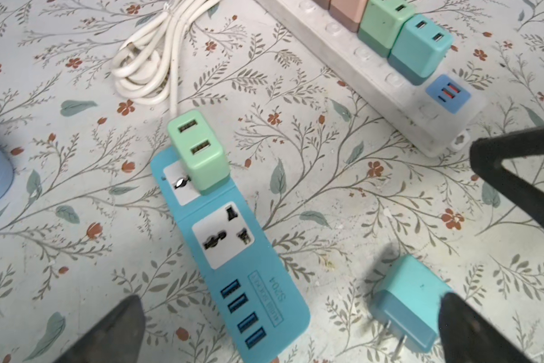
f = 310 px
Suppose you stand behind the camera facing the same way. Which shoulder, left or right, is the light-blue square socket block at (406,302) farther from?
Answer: left
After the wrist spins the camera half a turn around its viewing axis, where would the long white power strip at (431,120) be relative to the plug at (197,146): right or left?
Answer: left
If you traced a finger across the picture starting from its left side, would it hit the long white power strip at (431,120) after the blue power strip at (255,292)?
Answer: yes
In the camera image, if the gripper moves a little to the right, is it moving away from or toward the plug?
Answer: away from
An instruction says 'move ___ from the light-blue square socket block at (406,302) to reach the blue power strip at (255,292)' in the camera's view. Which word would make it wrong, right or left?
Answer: right
